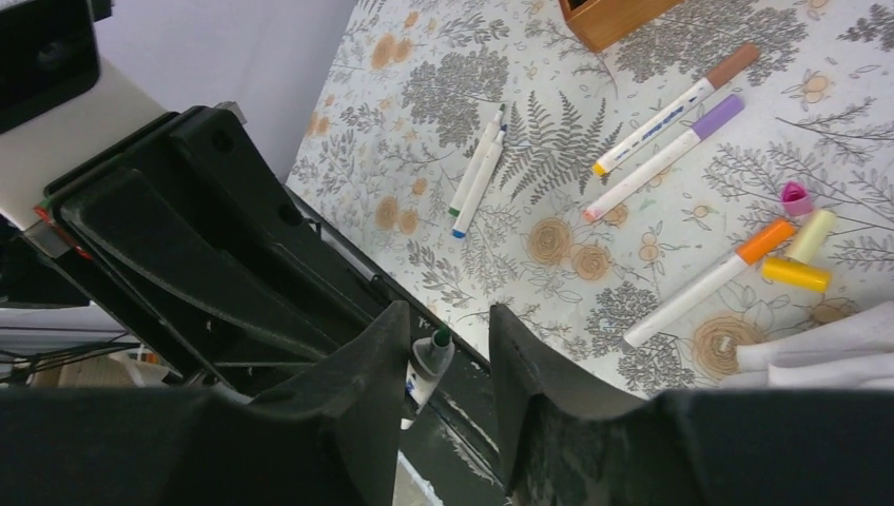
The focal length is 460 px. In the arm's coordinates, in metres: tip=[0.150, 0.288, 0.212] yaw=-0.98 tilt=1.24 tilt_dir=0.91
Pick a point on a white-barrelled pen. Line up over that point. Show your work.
White-barrelled pen: pixel (488, 163)
Spot straight below the gripper: (667, 339)
Offset right in the picture ≈ -0.134 m
Offset up in the picture ≈ 0.162 m
Picture right, in the arm's axes = (cos(yaw), sin(yaw)) = (cos(-0.98), sin(-0.98)) = (0.557, -0.830)
Picture up, in the arm's axes = (-sin(yaw), cos(yaw)) = (0.830, 0.557)
Move = offset right × picture right + offset up × picture up = -0.134 × (0.557, -0.830) + 0.162 × (0.830, 0.557) = (0.060, 0.201) m
Goal = tip + move = (0.150, 0.288) + (0.060, 0.201) = (0.210, 0.489) m
Length of the move = √(0.060² + 0.201²) = 0.210 m
Lined up before moving (within 0.02 m)? 0.210 ≥ 0.02, so no
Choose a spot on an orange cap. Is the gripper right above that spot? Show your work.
Orange cap: pixel (777, 232)
Spot straight below the gripper: (667, 339)
Offset right in the picture ≈ 0.070 m
Offset up in the picture ≈ 0.058 m
Picture right, in the arm's axes = (cos(yaw), sin(yaw)) = (cos(-0.98), sin(-0.98)) = (0.557, -0.830)
Picture up, in the arm's axes = (-sin(yaw), cos(yaw)) = (0.830, 0.557)
Move = offset right × picture right + offset up × picture up = 0.070 × (0.557, -0.830) + 0.058 × (0.830, 0.557) = (0.087, -0.026) m
Goal = tip + move = (0.150, 0.288) + (0.087, -0.026) = (0.237, 0.262) m
Length of the move = √(0.087² + (-0.026)²) = 0.091 m
Lined up (within 0.02 m)? 0.091 ≥ 0.02, so no
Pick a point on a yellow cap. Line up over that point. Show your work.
Yellow cap: pixel (799, 274)
Spot straight below the gripper: (667, 339)
Offset right in the picture ≈ 0.077 m
Offset up in the picture ≈ 0.033 m
Picture right, in the arm's axes = (cos(yaw), sin(yaw)) = (cos(-0.98), sin(-0.98)) = (0.557, -0.830)
Picture up, in the arm's axes = (-sin(yaw), cos(yaw)) = (0.830, 0.557)
Move = offset right × picture right + offset up × picture up = 0.077 × (0.557, -0.830) + 0.033 × (0.830, 0.557) = (0.070, -0.046) m
Goal = tip + move = (0.150, 0.288) + (0.070, -0.046) = (0.220, 0.242) m
Length of the move = √(0.070² + (-0.046)²) = 0.084 m
Lined up before moving (within 0.02 m)? 0.084 ≥ 0.02, so no
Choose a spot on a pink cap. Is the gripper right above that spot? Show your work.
Pink cap: pixel (796, 197)
Spot straight below the gripper: (667, 339)
Offset right in the picture ≈ 0.082 m
Offset up in the picture ≈ 0.072 m
Picture right, in the arm's axes = (cos(yaw), sin(yaw)) = (cos(-0.98), sin(-0.98)) = (0.557, -0.830)
Picture up, in the arm's axes = (-sin(yaw), cos(yaw)) = (0.830, 0.557)
Move = offset right × picture right + offset up × picture up = 0.082 × (0.557, -0.830) + 0.072 × (0.830, 0.557) = (0.105, -0.028) m
Goal = tip + move = (0.150, 0.288) + (0.105, -0.028) = (0.255, 0.260) m
Length of the move = √(0.105² + (-0.028)²) = 0.109 m
Lined up (within 0.02 m)? 0.109 ≥ 0.02, so no
